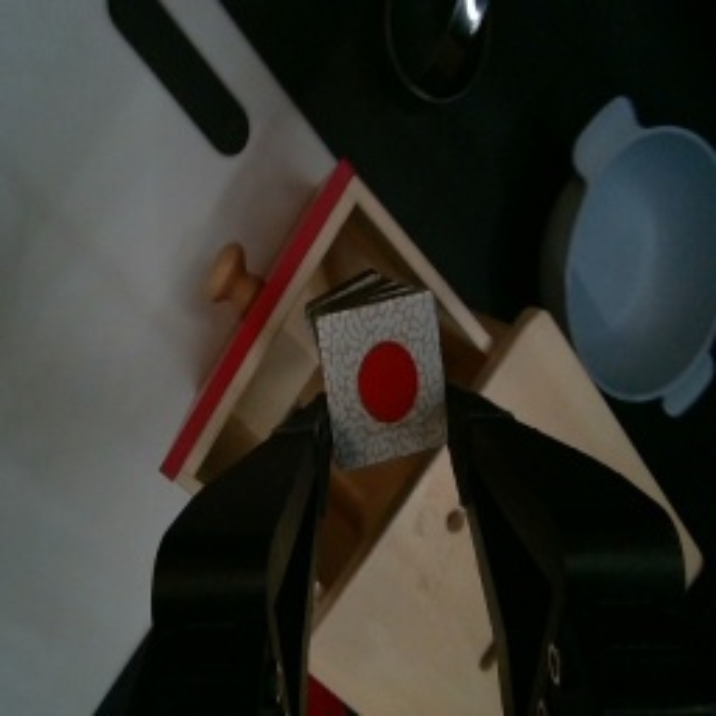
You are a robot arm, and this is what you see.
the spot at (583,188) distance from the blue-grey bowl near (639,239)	9.4 centimeters
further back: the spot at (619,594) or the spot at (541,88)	the spot at (541,88)
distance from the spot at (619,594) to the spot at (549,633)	1.4 centimeters
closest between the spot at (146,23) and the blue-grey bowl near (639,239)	the spot at (146,23)
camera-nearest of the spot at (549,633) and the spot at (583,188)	the spot at (549,633)
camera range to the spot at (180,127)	25.4 centimeters
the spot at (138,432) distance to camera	27.6 centimeters
